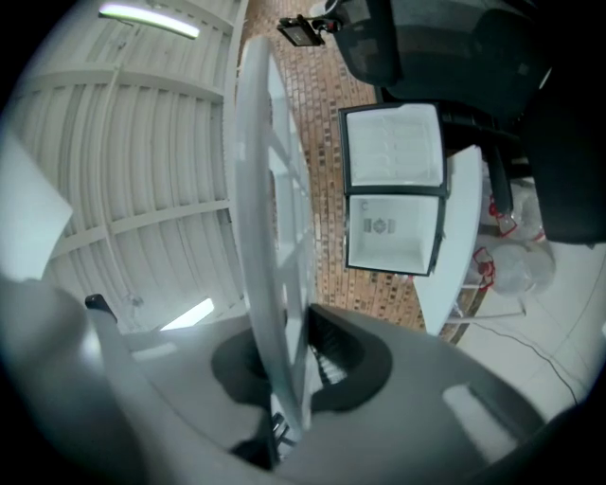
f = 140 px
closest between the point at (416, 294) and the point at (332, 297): point at (416, 294)
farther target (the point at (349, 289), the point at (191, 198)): point at (191, 198)
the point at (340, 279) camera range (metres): 1.22
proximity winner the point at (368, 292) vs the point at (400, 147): point at (400, 147)
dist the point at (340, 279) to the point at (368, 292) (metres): 0.27
